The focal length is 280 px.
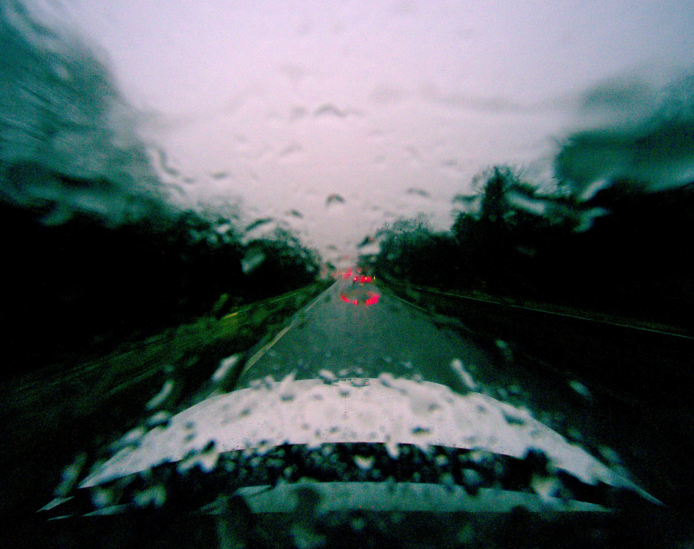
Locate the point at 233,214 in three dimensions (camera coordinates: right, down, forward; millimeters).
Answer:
(-8807, -4546, 21502)

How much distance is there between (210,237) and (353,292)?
1509 cm

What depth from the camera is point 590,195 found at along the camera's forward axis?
1199 inches

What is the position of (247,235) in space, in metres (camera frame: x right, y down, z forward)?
(-9.10, -3.46, 25.32)

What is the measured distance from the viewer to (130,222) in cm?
1359

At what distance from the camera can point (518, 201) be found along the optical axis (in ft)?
59.6

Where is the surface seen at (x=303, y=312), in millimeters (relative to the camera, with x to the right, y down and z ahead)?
(-1793, 1533, 11372)

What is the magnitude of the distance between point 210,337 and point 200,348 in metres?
0.38

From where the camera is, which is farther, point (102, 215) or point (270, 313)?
point (102, 215)

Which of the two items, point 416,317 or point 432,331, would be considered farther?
point 416,317

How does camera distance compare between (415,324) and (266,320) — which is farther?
(266,320)

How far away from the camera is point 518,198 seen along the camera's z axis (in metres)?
18.6

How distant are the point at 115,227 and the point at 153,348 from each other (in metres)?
9.66

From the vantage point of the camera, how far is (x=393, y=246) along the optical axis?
66.8 metres

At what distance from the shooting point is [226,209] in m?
19.8

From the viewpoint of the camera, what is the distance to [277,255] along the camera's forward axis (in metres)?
38.0

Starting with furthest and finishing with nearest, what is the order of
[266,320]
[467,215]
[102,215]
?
[467,215] > [102,215] > [266,320]

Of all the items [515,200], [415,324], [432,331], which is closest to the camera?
[432,331]

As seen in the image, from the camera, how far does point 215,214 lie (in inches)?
820

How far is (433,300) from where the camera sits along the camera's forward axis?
1434cm

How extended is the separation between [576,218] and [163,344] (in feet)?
78.1

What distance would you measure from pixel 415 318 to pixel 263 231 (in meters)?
23.5

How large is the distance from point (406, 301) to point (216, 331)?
10530mm
